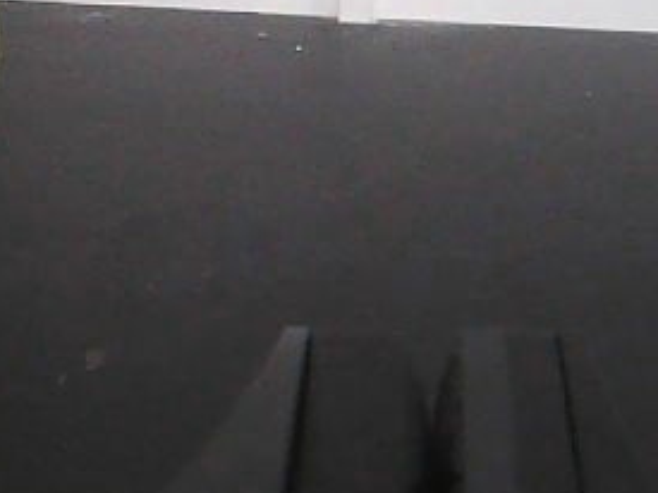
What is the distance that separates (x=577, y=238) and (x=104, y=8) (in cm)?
47.1

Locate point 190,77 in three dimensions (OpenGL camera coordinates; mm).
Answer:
(-88, 108, -760)

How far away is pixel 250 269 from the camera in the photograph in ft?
1.761

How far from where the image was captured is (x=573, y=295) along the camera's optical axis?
0.519 metres

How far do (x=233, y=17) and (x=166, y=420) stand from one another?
0.505m

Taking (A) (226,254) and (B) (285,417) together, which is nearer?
(B) (285,417)

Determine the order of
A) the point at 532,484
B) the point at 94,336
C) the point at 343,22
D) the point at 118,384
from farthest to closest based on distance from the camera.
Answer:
the point at 343,22 → the point at 94,336 → the point at 118,384 → the point at 532,484

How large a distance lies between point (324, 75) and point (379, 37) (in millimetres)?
99

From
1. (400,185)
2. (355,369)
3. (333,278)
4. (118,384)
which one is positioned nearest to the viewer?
(355,369)

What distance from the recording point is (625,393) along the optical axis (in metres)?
0.451

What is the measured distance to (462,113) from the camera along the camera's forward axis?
2.355 ft

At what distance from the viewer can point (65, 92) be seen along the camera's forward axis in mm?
732

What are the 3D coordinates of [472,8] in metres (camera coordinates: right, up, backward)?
(0.109, 0.182, -0.889)

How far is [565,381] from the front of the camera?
0.107 meters

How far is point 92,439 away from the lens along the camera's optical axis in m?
0.429

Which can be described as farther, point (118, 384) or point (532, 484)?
point (118, 384)

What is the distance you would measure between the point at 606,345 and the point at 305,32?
0.447 m

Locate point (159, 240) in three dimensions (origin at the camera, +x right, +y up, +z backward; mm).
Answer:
(-78, 3, -563)

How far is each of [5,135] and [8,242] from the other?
0.132m

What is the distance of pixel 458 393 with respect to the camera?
10.5 centimetres

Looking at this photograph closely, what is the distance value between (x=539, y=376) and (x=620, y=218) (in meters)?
0.497

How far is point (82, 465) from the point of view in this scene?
0.415 m

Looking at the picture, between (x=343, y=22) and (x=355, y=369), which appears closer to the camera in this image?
(x=355, y=369)
